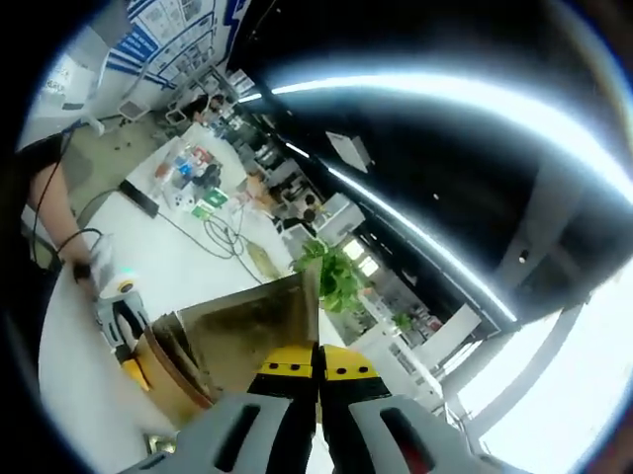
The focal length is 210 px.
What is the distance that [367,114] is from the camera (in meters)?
2.766

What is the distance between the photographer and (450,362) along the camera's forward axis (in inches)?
158.35

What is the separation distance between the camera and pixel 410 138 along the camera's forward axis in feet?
8.174

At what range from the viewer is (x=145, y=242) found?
374 millimetres

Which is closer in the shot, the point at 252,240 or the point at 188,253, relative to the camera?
the point at 188,253

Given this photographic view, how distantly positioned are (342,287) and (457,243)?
11.233 ft

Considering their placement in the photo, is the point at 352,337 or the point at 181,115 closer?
the point at 181,115

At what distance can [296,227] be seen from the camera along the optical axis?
3.307 m

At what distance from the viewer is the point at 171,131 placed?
2.639 m

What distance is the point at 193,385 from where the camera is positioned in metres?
0.142

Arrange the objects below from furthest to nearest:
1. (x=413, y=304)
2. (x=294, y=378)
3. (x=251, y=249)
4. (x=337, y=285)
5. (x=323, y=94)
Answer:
(x=413, y=304), (x=323, y=94), (x=251, y=249), (x=337, y=285), (x=294, y=378)

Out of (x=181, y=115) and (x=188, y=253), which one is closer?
(x=188, y=253)

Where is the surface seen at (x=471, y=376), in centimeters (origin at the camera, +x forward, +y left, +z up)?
(266.5, -274.8, -253.6)

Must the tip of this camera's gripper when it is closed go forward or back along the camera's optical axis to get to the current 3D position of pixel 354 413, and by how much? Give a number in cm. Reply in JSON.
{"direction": "back", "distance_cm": 7.7}

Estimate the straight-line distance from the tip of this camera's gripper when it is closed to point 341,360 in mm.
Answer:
40

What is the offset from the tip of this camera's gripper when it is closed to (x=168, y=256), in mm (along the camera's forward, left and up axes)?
(304, 420, 22)

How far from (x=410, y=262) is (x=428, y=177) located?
10.908 ft

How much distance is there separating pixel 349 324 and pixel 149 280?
401.8 centimetres

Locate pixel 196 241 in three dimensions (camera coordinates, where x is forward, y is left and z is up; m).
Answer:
(0.596, 0.428, 0.007)

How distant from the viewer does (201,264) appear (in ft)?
1.797

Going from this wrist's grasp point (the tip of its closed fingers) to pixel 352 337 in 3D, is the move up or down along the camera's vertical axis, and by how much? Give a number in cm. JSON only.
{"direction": "down", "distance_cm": 177.6}

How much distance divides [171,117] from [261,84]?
9.221ft

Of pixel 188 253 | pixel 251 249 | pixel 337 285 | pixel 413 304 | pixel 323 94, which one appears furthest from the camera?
pixel 413 304

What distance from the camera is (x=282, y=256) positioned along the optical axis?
1.377 meters

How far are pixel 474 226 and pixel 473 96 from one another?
2.048m

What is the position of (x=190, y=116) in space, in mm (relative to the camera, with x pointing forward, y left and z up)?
(2478, 2282, 2143)

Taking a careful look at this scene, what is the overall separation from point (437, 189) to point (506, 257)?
1.554 metres
